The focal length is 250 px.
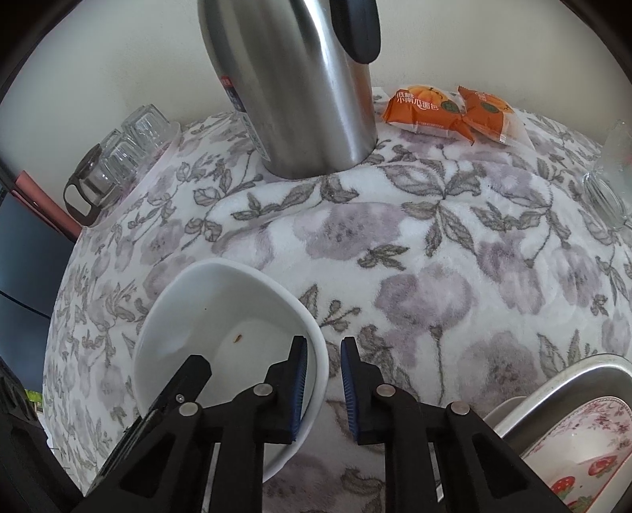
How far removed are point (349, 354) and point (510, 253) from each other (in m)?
0.15

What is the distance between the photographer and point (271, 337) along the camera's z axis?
15.9 cm

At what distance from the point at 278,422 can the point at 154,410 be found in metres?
0.06

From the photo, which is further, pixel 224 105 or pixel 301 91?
pixel 224 105

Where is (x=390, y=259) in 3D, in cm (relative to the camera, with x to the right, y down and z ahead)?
(5.2, 0.1, 16.6)

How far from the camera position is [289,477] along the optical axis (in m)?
0.11

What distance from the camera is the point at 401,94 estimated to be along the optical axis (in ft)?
0.66

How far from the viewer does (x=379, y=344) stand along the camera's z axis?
0.14 metres

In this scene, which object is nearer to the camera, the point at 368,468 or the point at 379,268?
the point at 368,468

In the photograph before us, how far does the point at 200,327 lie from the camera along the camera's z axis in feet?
0.48

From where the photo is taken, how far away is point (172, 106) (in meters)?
0.37

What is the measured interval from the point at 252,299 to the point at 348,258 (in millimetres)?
72

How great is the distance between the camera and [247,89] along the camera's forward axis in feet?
0.49

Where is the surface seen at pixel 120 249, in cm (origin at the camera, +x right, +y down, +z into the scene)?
(-27.2, -1.7, 26.2)

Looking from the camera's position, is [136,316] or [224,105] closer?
[136,316]

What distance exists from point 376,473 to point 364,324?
10.0 centimetres

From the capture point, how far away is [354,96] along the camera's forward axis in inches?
6.61
